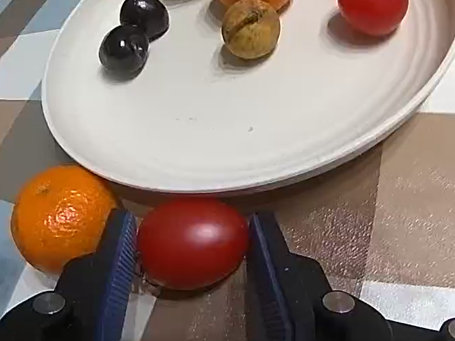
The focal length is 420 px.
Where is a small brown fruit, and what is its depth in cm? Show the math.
Pixel: (249, 28)
Edge pixels: (221, 29), (280, 29)
Size in pixels = 280 - 221 = 59 px
Physical size ~ 2.4 cm
Distance = focal length * physical size / size in pixels = 420 * 2.4 / 59 = 17.1 cm
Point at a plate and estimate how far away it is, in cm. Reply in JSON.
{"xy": [203, 121], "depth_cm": 17.2}
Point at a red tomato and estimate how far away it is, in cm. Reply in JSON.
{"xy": [192, 242], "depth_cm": 11.7}
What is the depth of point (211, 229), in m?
0.12
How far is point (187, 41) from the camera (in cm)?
20.9
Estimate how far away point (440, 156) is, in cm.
12.8
